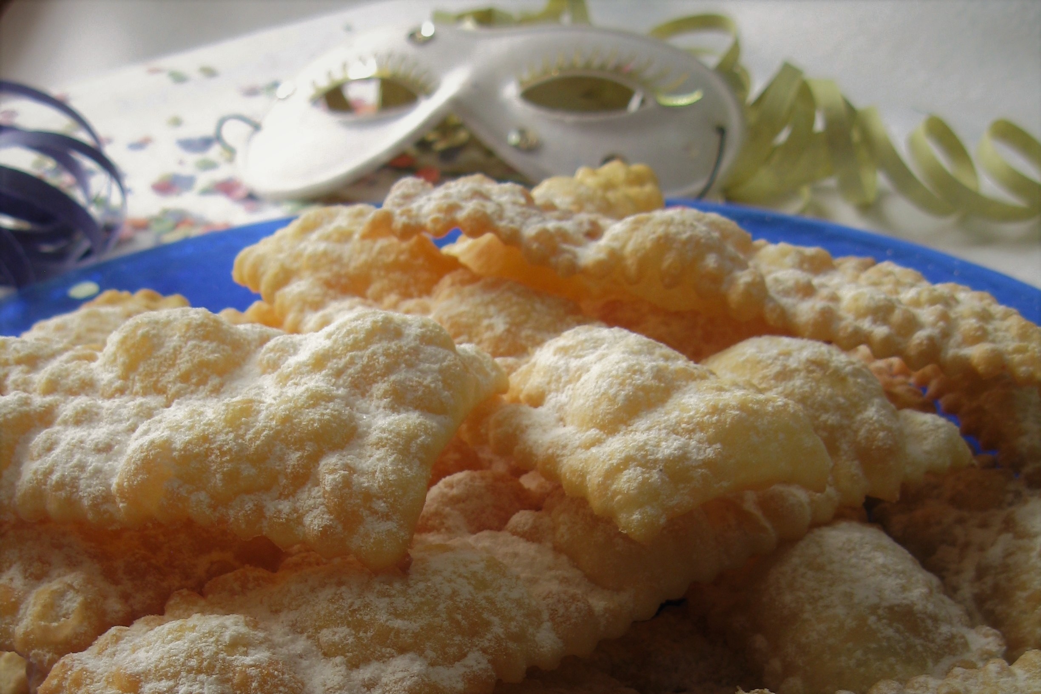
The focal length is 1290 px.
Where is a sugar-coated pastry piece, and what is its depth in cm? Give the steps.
Pixel: (595, 243)
Opposite edges: (388, 196), (763, 284)
Apparent size = √((763 - 388)² + (284 - 196)²) = 385 px
True size ≈ 7.9 cm
Depth = focal length × true size / apparent size = 1290 × 7.9 / 385 = 26.5 cm
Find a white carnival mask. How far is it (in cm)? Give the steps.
Pixel: (500, 105)
Opposite edges: (263, 122), (737, 101)
Apparent size = √((737 - 263)² + (122 - 101)²) = 474 px
True size ≈ 15.0 cm
Depth = focal length × true size / apparent size = 1290 × 15.0 / 474 = 40.8 cm
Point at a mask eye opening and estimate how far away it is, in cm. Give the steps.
Pixel: (584, 94)
Opposite edges: (521, 91), (644, 97)
Apparent size = √((644 - 521)² + (97 - 91)²) = 123 px
True size ≈ 4.0 cm
Depth = focal length × true size / apparent size = 1290 × 4.0 / 123 = 42.0 cm
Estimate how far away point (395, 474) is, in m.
0.226
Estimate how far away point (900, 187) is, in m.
0.413
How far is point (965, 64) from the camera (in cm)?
43.1
